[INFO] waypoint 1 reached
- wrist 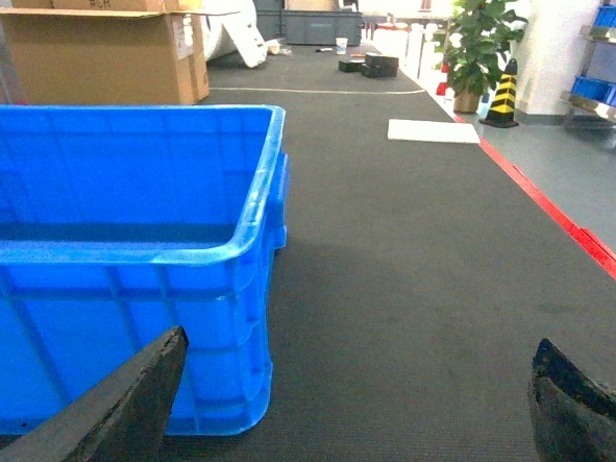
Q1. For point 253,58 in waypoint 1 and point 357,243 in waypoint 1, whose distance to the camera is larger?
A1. point 253,58 in waypoint 1

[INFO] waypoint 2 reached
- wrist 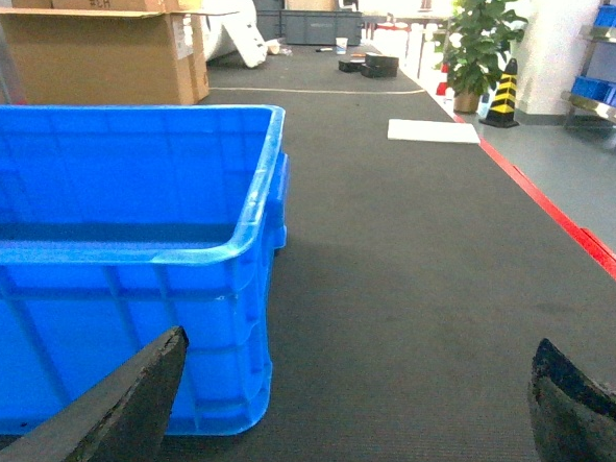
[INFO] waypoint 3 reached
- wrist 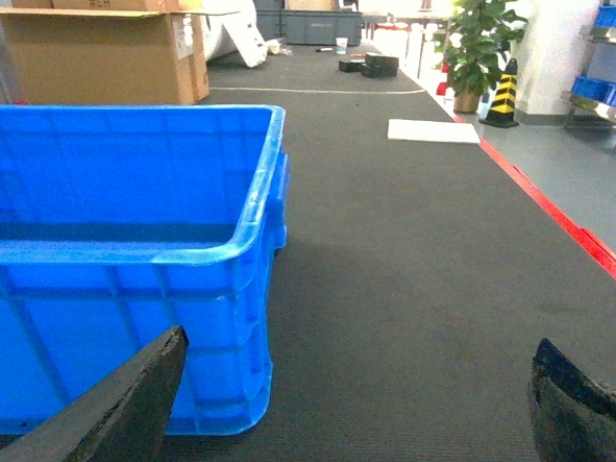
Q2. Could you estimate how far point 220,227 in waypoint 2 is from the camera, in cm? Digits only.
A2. 56.0

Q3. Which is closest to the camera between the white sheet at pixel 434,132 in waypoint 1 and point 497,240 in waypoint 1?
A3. point 497,240 in waypoint 1

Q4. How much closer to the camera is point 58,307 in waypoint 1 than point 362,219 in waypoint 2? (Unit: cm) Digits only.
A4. 38.8

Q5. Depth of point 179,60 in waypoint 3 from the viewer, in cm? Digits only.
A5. 113.1

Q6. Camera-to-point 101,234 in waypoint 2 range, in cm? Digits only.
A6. 54.8

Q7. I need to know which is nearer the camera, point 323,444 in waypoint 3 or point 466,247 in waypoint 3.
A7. point 323,444 in waypoint 3

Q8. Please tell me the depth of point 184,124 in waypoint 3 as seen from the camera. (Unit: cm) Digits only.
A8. 51.0

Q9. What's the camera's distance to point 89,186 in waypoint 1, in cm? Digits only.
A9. 54.7

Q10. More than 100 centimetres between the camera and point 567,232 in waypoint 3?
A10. No.

